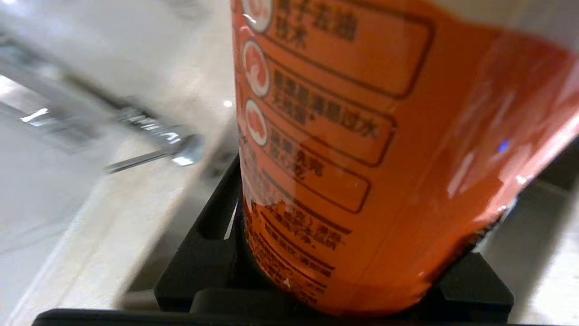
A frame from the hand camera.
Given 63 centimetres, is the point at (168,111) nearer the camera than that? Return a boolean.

true

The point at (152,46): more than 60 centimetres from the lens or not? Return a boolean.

false

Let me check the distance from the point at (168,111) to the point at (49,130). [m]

0.157

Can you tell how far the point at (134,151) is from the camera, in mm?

455

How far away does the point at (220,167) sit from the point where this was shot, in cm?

46.7

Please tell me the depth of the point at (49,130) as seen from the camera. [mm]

360

